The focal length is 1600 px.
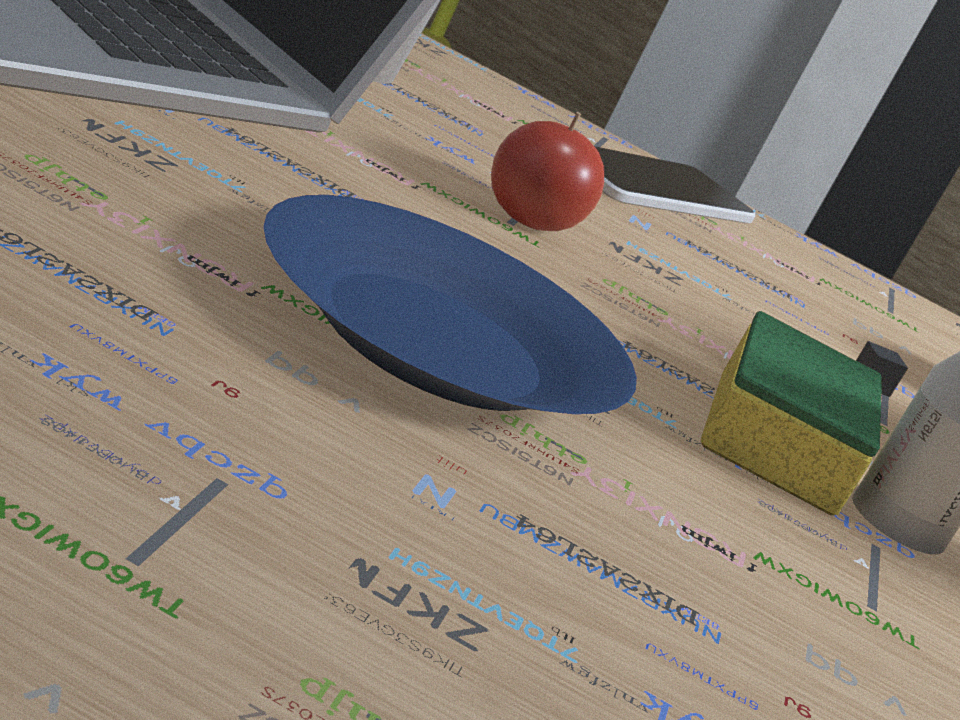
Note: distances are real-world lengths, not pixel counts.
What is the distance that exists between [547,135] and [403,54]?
183mm

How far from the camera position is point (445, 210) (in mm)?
830

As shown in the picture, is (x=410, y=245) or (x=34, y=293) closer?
(x=34, y=293)

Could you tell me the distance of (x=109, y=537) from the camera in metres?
0.451

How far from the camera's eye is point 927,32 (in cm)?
281.3

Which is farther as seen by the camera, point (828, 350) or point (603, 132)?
point (603, 132)

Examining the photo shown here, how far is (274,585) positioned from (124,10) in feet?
1.547

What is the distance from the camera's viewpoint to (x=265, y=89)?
32.88 inches

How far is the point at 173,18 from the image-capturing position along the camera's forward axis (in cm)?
87.1

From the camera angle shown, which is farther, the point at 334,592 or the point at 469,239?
the point at 469,239

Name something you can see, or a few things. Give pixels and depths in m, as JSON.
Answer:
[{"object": "plate", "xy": [448, 308], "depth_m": 0.702}, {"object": "sponge", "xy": [796, 414], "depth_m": 0.685}]

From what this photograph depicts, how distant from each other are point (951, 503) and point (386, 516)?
0.288m

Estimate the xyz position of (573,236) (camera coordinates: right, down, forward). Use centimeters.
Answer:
(5.2, -6.8, 88.7)

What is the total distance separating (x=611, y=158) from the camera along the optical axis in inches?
41.03

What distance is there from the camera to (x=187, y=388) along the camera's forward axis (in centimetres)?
54.6

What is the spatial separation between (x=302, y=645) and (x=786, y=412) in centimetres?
30.6

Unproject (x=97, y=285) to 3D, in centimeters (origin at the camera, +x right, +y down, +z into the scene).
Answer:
(-13.9, -2.7, 58.4)

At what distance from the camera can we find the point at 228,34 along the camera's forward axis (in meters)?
0.894
